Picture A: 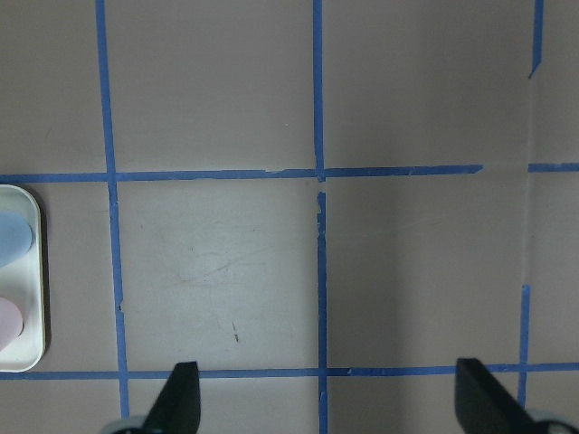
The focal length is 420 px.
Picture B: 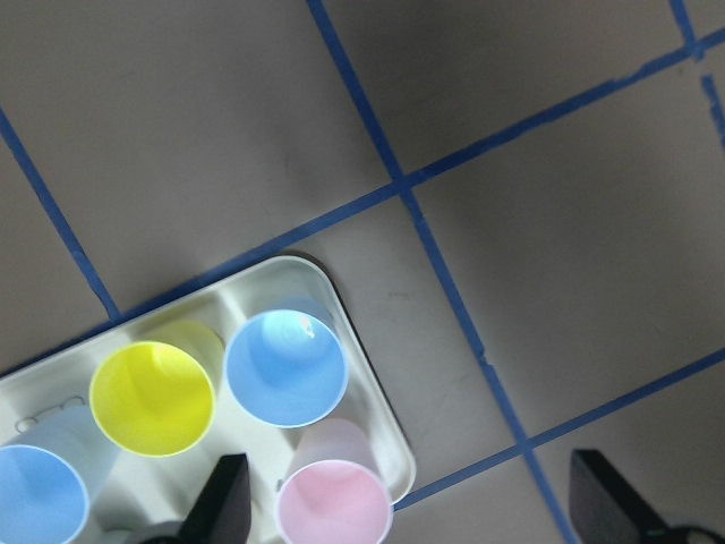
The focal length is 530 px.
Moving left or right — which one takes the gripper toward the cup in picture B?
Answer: left
